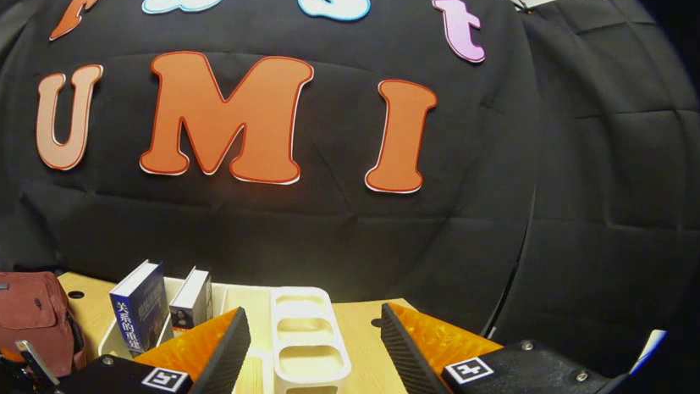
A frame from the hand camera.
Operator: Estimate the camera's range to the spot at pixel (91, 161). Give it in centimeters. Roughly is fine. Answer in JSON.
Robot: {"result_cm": 42}
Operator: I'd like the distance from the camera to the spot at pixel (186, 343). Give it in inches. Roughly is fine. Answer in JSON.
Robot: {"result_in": 4}
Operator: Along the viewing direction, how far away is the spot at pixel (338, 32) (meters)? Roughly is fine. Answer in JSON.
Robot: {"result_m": 0.53}
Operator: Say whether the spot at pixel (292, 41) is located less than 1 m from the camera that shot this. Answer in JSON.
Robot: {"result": true}
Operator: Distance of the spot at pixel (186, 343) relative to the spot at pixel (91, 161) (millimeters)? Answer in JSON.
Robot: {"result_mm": 641}
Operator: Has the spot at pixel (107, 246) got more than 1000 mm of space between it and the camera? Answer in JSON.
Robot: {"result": false}
